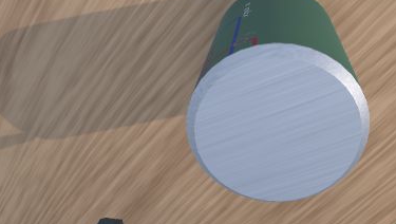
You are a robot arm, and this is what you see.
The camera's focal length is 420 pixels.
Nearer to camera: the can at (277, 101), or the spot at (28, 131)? The can at (277, 101)
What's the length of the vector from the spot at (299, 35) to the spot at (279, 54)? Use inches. Around 0.7 inches
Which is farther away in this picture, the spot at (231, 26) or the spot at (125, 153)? The spot at (125, 153)
